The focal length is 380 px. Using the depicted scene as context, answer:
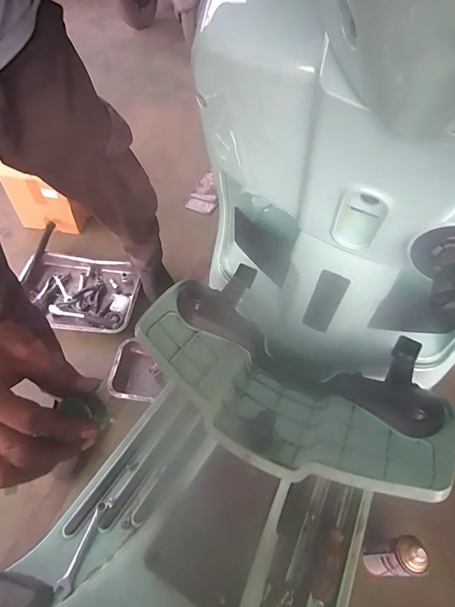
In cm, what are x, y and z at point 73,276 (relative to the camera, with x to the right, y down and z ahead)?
(-54.0, -9.4, 131.7)

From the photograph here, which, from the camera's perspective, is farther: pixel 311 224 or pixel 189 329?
pixel 189 329

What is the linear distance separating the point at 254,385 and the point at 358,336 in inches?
7.62

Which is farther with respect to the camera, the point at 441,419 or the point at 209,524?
the point at 209,524

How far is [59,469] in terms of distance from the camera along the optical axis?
3.127 ft

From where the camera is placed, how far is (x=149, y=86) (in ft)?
7.465

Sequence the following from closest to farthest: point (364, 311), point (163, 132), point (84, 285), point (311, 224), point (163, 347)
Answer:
point (311, 224)
point (163, 347)
point (364, 311)
point (84, 285)
point (163, 132)

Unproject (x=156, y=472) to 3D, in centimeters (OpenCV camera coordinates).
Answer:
(-11.4, 27.1, 60.3)

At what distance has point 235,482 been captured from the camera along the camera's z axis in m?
0.562

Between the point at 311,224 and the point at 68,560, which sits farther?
the point at 68,560

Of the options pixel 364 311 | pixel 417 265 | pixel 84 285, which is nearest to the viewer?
pixel 417 265

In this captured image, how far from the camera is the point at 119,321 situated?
119.3 centimetres

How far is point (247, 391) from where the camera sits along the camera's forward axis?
0.457 meters

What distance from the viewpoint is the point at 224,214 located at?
1.855 feet

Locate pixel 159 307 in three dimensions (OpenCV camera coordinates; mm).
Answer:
(-83, 5, 461)

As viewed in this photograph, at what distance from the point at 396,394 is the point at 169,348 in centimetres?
30.1

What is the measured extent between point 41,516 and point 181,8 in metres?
2.472

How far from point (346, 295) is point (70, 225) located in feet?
4.083

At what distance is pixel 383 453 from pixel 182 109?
2.314 meters

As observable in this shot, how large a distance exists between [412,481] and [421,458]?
1.26 inches

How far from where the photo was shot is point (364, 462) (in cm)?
37.2

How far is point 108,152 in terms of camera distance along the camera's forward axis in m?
0.615

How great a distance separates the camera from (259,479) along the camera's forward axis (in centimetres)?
56.2
